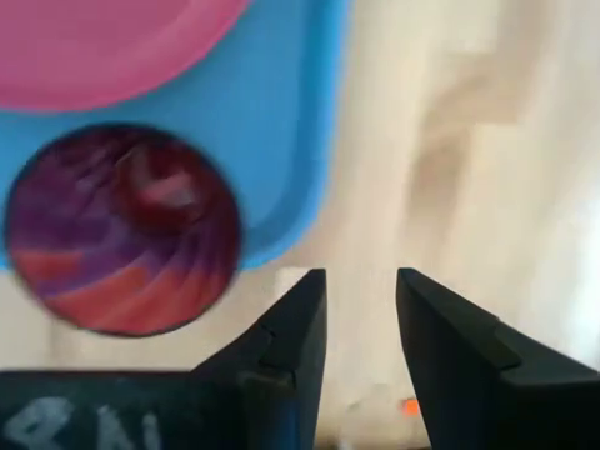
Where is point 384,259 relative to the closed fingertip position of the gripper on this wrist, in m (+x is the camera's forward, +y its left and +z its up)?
(0.217, -0.053, -0.010)

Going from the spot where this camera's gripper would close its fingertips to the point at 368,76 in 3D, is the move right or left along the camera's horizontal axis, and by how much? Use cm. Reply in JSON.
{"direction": "right", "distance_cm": 3.2}

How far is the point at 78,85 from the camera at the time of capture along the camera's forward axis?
0.235 m

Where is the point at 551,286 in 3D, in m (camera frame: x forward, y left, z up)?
(0.375, -0.242, -0.059)

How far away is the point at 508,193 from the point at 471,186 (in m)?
0.037

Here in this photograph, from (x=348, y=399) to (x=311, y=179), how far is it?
209 mm

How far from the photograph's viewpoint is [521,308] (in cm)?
37.5

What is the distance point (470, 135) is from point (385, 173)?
75 mm

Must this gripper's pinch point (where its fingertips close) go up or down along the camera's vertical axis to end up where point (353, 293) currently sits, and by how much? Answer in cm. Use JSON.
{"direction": "down", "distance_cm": 3.7}

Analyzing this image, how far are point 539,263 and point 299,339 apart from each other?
1.208 feet

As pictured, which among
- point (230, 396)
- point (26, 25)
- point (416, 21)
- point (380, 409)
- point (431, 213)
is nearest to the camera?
point (230, 396)

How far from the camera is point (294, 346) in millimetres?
66

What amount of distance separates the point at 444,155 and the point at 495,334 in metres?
0.265

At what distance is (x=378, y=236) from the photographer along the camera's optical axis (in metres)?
0.318

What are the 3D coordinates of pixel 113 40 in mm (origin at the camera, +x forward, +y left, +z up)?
(237, 107, 106)

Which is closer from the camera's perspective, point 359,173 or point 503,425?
point 503,425

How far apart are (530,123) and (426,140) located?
9.4 centimetres

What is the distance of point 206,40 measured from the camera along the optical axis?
23.0 centimetres

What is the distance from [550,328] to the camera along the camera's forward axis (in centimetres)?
39.2

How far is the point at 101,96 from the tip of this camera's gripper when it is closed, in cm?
20.3

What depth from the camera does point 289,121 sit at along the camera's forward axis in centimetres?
27.4

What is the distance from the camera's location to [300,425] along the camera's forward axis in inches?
2.92

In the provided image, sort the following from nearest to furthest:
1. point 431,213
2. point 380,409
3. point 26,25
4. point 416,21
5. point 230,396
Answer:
point 230,396, point 26,25, point 416,21, point 431,213, point 380,409

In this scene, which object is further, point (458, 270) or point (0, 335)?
point (458, 270)

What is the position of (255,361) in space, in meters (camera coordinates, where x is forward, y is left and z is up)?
(0.061, 0.007, -0.021)

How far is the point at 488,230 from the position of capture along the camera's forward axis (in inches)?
13.36

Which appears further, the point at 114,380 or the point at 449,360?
the point at 449,360
